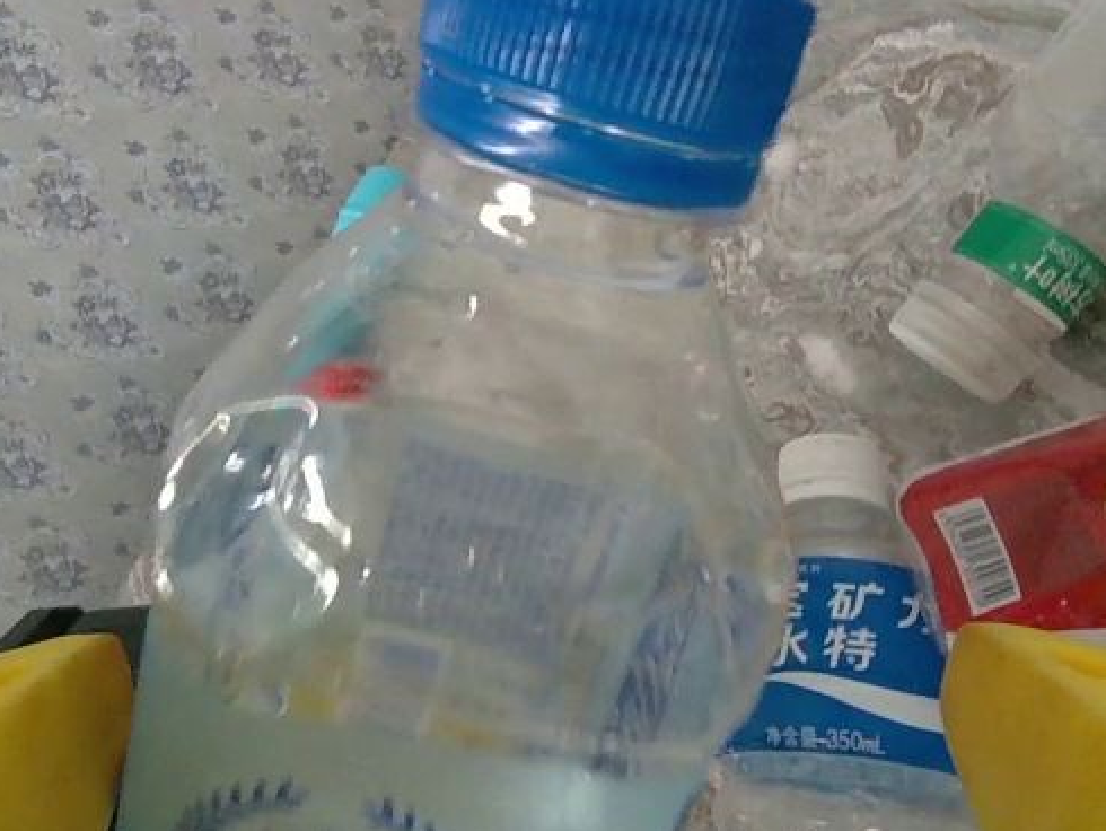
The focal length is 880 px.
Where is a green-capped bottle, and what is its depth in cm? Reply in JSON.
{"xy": [1003, 294], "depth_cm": 24.4}
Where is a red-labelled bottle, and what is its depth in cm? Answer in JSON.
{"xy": [1093, 520], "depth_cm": 18.4}
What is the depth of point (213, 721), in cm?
7.5
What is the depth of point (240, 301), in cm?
67.6
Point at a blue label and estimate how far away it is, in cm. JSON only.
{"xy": [834, 633], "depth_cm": 20.6}
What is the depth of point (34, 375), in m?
0.601
